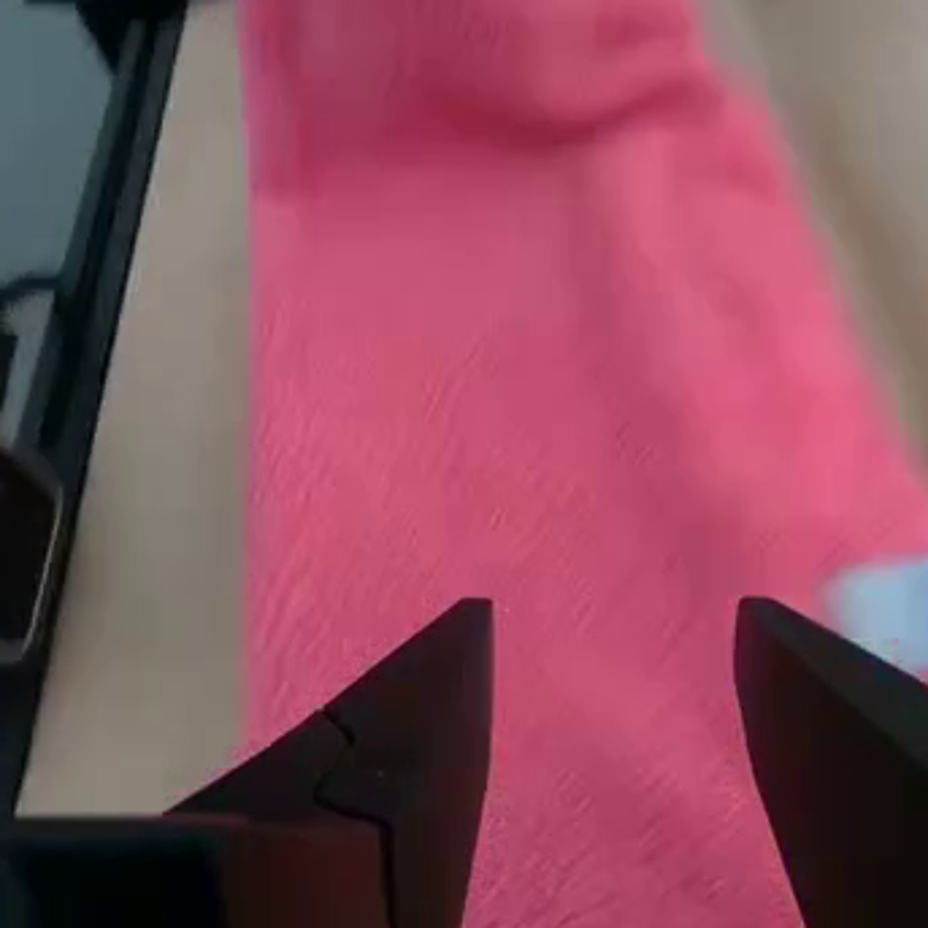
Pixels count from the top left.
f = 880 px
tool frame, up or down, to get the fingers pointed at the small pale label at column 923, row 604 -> Down
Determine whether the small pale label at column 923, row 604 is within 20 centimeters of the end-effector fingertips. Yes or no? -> Yes
